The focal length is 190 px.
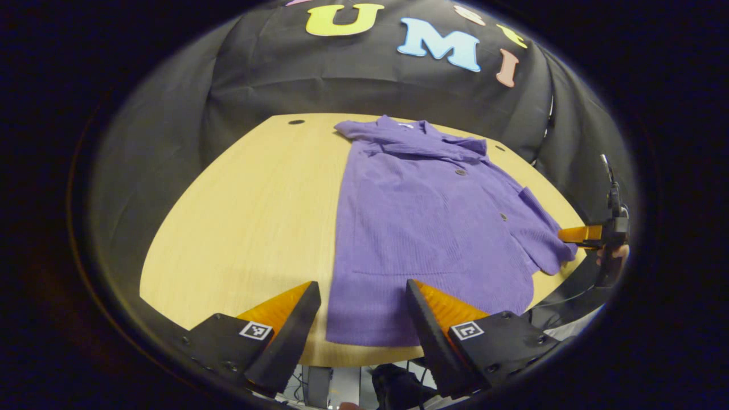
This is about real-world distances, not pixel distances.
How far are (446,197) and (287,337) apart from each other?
0.28 m

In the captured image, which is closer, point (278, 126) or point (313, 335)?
point (313, 335)

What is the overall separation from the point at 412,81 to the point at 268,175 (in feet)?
2.31

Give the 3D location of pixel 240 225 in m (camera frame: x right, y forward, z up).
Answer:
(-0.162, 0.196, -0.025)

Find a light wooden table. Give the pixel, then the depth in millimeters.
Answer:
(250,216), 210 millimeters

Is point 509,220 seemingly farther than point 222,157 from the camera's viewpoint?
No

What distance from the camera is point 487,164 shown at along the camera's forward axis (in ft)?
1.29

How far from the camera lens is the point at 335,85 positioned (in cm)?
58.2

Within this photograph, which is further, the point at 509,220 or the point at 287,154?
the point at 287,154

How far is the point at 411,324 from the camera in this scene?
0.13 meters

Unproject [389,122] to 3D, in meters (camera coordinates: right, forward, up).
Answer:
(0.078, 0.529, 0.319)

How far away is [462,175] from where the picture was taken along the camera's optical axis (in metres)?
0.33

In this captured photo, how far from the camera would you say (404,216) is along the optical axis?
0.762 ft

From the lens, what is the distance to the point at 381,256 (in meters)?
0.18

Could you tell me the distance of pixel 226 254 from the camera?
161 mm

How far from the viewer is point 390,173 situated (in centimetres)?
30.6

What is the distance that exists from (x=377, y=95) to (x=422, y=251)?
0.73 m

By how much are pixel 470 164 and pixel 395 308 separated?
0.40 meters
